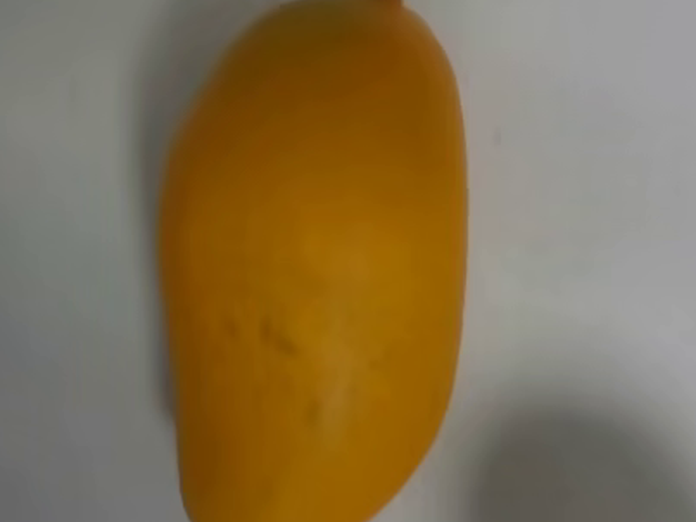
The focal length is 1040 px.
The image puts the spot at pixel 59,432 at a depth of 25.1 centimetres.
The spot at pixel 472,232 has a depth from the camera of 24.4 centimetres.
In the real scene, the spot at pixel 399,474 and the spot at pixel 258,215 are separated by 6.3 centimetres, point to point.
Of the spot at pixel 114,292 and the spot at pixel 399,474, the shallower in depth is the spot at pixel 399,474.
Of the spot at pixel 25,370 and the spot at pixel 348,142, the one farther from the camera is the spot at pixel 25,370.
